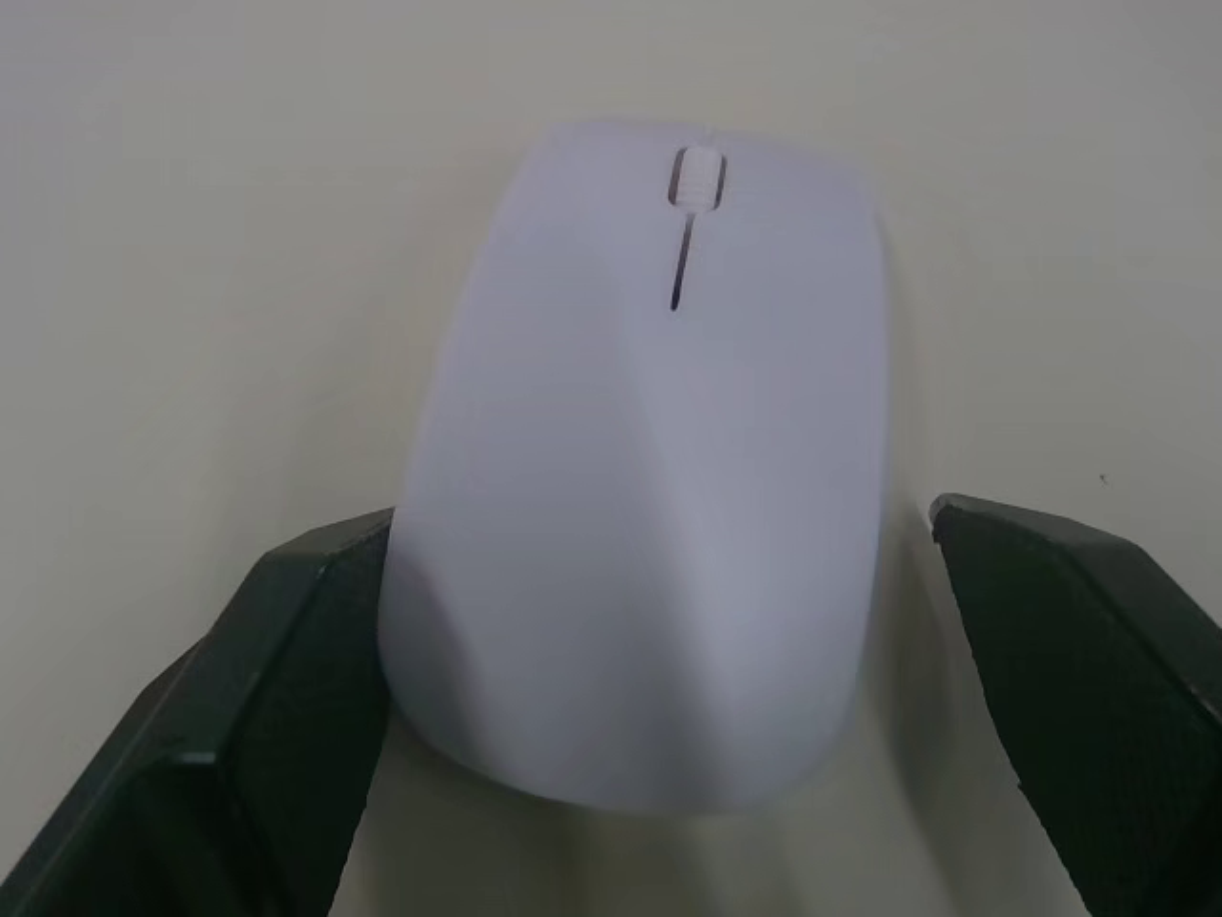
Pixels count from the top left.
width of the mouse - 5.5 cm
